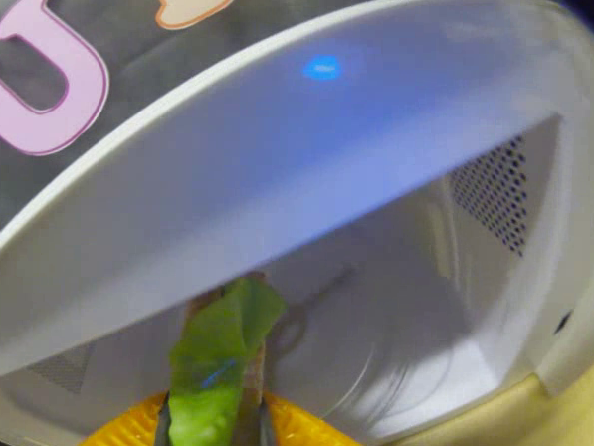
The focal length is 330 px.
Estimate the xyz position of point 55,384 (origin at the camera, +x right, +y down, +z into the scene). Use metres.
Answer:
(-0.160, 0.125, 0.146)

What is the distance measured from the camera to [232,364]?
0.337ft

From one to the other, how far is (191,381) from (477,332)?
0.585 ft

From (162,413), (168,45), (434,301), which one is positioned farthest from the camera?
(168,45)

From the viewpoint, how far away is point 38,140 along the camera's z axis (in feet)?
1.27

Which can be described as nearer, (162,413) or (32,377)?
(162,413)

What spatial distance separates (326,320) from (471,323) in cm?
10.9

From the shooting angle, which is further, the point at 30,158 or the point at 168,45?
the point at 30,158

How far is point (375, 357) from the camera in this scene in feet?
0.63

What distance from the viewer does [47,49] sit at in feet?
1.00

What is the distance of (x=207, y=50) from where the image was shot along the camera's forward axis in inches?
14.73

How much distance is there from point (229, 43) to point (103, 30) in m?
0.18

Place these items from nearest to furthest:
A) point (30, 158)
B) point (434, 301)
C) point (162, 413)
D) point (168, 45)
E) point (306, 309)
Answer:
1. point (162, 413)
2. point (434, 301)
3. point (306, 309)
4. point (168, 45)
5. point (30, 158)

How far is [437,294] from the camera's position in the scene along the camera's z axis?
213 mm

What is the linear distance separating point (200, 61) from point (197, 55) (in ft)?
0.04

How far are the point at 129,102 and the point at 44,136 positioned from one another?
168 millimetres

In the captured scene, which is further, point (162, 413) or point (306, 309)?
point (306, 309)

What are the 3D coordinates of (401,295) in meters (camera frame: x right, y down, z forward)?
(0.080, 0.056, 0.224)

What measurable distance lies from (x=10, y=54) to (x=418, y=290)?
0.64 metres

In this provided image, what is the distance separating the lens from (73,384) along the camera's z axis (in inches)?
6.33

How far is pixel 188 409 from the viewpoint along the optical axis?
3.47 inches

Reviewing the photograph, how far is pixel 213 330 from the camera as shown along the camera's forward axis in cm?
11.1

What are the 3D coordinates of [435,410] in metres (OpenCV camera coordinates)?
(0.093, 0.117, 0.148)
